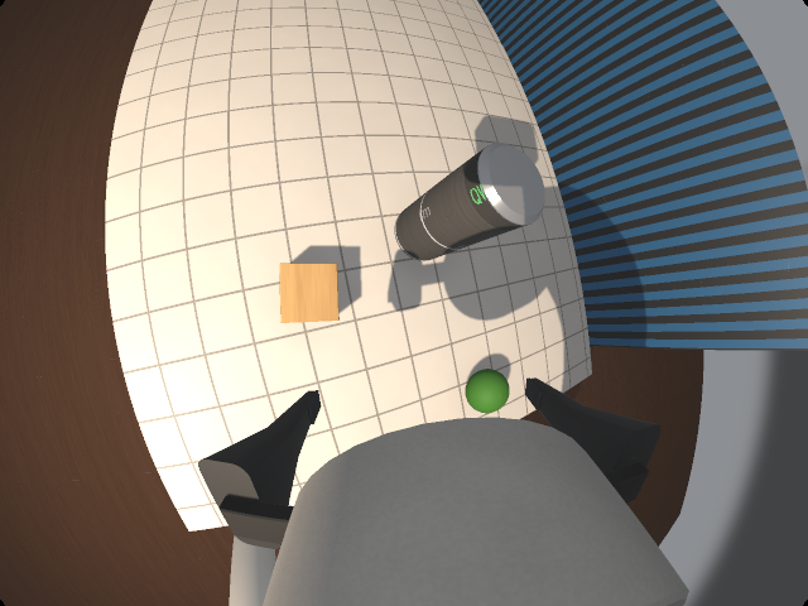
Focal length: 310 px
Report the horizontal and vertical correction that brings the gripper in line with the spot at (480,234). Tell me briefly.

0.041m to the right and 0.071m up, then it's aligned.

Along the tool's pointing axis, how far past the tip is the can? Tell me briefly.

0.052m from the fingertips.

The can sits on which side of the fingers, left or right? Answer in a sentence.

The answer is right.

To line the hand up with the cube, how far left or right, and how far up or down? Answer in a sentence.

Jog 0.072m to the left and 0.033m up.

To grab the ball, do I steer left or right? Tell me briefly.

Confirmed: right.

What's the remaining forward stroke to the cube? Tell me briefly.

Approx. 0.079m.

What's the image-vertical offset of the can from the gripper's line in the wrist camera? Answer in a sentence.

You need 0.089m up.

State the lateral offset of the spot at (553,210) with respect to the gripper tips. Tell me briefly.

Close to 0.195m to the right.

